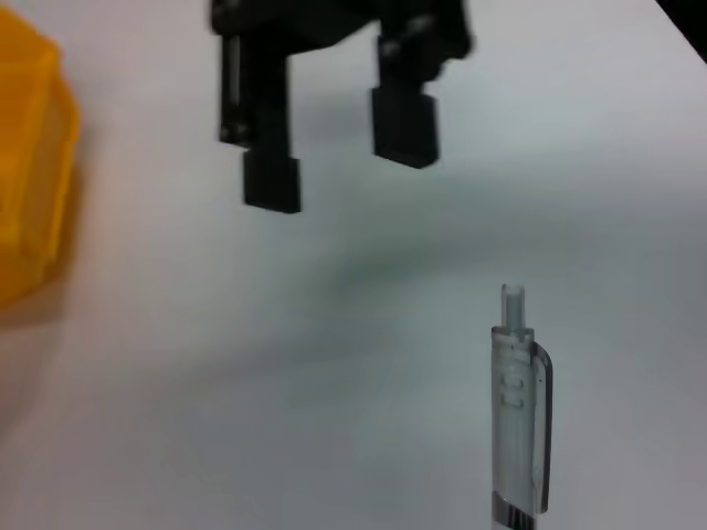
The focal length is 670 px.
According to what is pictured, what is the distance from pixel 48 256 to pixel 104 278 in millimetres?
36

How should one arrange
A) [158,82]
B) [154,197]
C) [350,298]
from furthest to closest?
1. [158,82]
2. [154,197]
3. [350,298]

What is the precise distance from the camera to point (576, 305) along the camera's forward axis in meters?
0.31

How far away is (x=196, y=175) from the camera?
1.254 feet

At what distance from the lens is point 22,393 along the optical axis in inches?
12.17

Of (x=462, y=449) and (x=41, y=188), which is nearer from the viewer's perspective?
(x=462, y=449)

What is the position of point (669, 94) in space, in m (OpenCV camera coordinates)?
(0.182, -0.098, 0.382)

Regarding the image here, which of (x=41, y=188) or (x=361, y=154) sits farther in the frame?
(x=361, y=154)

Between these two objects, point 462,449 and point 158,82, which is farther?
point 158,82

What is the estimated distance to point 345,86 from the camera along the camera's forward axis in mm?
414

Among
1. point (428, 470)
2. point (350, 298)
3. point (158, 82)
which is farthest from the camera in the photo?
point (158, 82)

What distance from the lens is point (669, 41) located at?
40.8 cm

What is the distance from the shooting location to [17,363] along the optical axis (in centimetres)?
31.9

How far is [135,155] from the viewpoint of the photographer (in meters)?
0.40

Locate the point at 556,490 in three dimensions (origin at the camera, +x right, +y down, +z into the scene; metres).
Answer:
(0.081, 0.087, 0.263)

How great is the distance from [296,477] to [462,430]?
7.1cm

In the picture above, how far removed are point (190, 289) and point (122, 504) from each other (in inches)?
4.14

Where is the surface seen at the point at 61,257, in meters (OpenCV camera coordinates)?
(-0.149, -0.005, 0.356)

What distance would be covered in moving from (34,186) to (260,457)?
16.4 centimetres

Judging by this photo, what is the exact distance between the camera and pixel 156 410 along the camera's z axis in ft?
0.98

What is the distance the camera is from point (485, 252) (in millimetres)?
332

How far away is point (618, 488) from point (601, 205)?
143 millimetres

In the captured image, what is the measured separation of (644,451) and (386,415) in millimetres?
103
